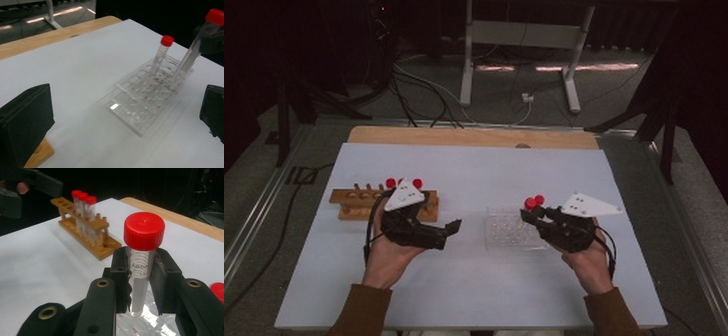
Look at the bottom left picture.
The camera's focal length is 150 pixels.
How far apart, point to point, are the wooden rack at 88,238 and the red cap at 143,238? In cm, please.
~33.3 cm.
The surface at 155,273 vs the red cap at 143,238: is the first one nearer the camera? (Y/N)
N.
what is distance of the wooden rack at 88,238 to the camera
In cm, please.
~38.6 cm.
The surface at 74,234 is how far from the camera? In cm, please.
~43.0 cm.
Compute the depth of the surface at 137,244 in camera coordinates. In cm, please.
~6.5 cm.
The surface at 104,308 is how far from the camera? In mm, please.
~53 mm.
